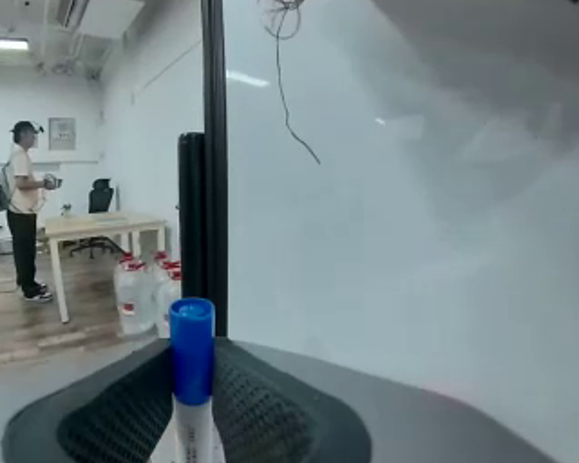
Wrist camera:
What depth does the camera see the surface at x=44, y=149 at in m? Just the number. 2.9
What depth does the camera see the marker located at x=190, y=454 at in m? Just the number. 0.1
What depth does the camera see the surface at x=181, y=266 at in m? Just the number. 0.2
What depth does the camera see the surface at x=118, y=156 at in m? Just the number. 3.1
What depth does the camera see the surface at x=145, y=113 at in m? Just the number. 2.4
